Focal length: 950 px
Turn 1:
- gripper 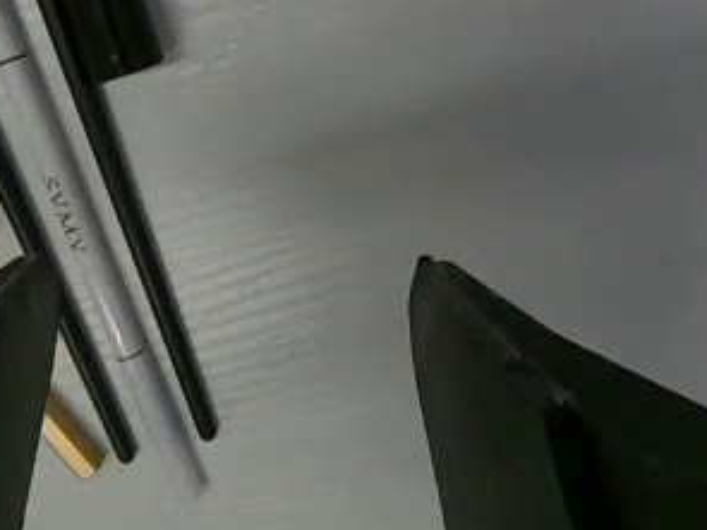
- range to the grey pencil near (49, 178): 8.1 in
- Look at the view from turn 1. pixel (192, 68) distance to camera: 7.9 in
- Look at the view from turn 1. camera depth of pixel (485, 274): 8.5 in
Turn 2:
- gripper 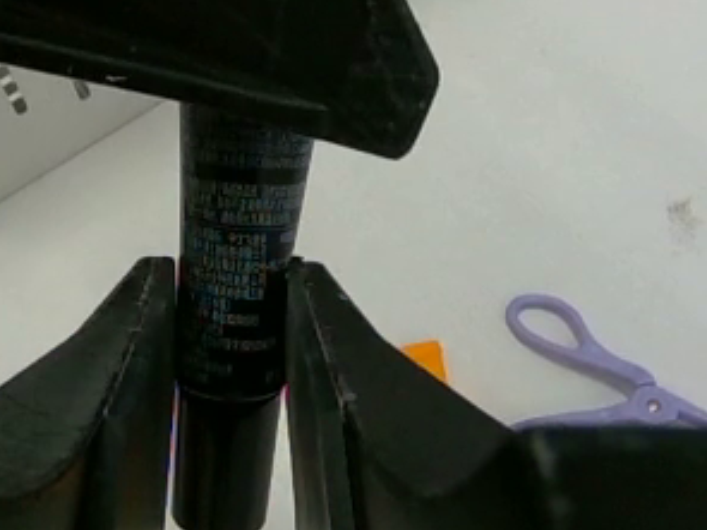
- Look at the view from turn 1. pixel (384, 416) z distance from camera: 8.9 in
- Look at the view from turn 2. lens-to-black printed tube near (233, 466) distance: 5.7 in
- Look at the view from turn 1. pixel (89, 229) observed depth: 8.3 in
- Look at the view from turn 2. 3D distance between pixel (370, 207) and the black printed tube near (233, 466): 12.6 in
